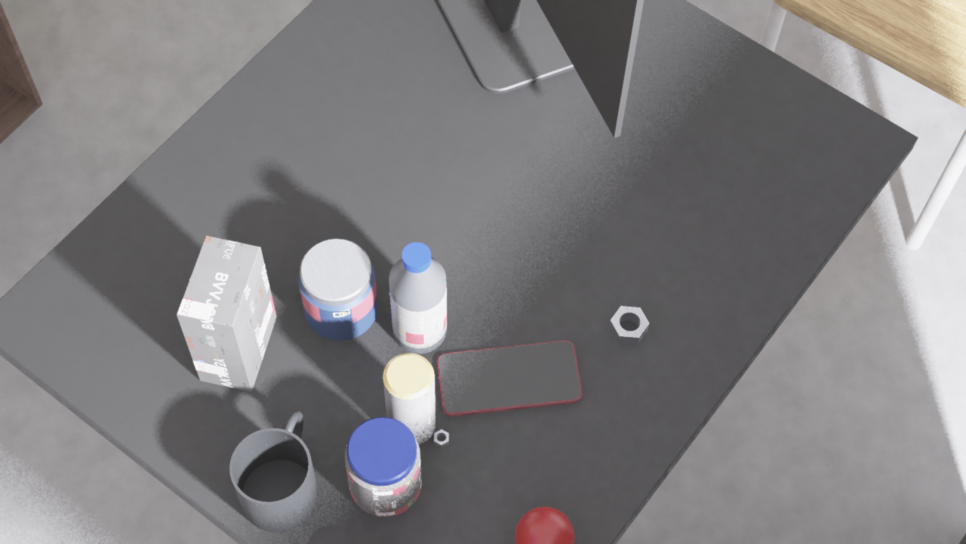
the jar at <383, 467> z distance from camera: 1.53 meters
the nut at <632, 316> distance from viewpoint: 1.72 meters
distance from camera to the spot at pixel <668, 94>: 1.89 meters
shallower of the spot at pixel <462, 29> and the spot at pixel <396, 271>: the spot at pixel <396, 271>
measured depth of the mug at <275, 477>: 1.63 meters
